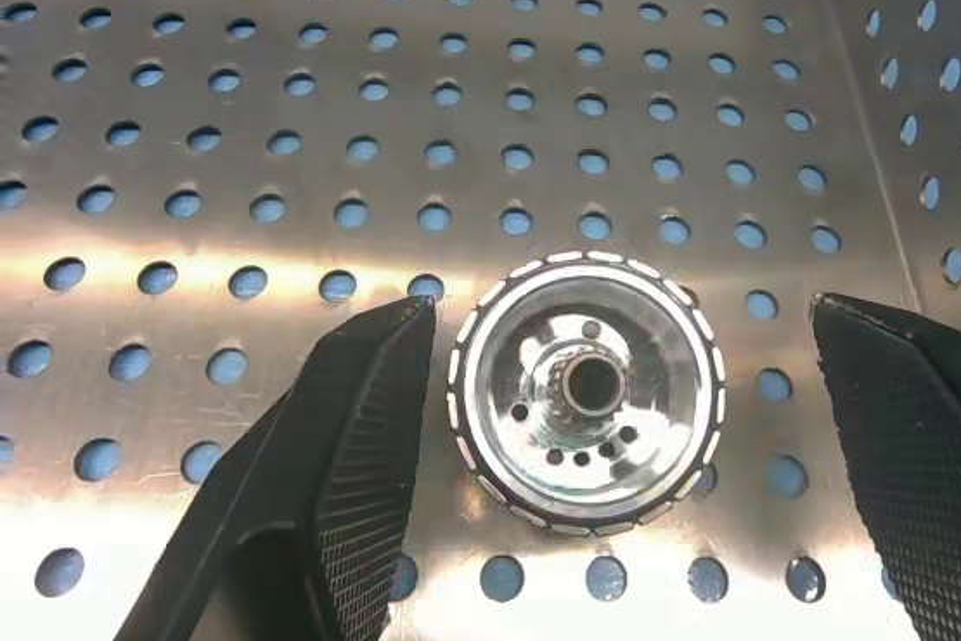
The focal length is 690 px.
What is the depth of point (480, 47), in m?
0.16
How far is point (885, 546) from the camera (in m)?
0.08
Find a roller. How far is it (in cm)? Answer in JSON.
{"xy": [586, 392], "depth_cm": 10.6}
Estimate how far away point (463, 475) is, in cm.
11.4
